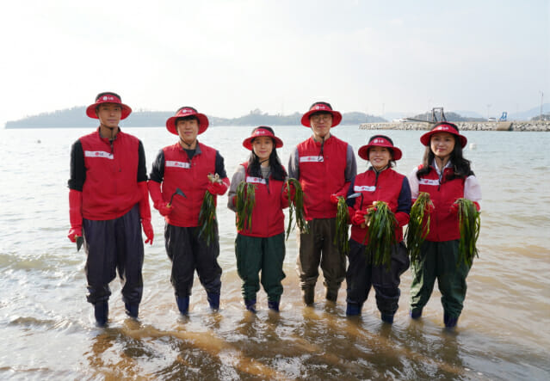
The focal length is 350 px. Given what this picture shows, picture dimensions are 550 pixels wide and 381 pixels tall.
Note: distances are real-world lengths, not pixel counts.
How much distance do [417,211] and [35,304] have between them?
5363mm

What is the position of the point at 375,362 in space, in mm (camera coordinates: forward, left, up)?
(3475, -992, -1696)

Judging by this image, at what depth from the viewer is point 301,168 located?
14.2ft

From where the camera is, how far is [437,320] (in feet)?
14.5

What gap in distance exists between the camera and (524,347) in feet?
12.9

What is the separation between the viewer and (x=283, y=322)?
4.34m

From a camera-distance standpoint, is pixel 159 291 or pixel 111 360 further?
pixel 159 291

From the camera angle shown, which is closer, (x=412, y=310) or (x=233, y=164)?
(x=412, y=310)

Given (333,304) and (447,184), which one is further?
(333,304)

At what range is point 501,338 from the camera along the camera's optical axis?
163 inches

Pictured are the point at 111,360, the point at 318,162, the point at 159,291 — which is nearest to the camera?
the point at 111,360

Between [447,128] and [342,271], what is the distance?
2.08 metres

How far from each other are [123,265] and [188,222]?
859 millimetres

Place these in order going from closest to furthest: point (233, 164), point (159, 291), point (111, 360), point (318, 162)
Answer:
point (111, 360)
point (318, 162)
point (159, 291)
point (233, 164)

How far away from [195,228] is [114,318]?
5.50 ft

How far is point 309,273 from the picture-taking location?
4.47 meters

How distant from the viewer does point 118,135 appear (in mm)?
3852

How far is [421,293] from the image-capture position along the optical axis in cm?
397

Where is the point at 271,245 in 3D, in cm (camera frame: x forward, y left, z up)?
(412, 4, -64)

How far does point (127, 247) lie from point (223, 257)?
356cm

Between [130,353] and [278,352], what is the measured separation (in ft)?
5.01

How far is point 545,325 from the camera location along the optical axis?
14.6 ft

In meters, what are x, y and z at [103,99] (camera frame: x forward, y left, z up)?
(3.70, 1.79, 0.96)
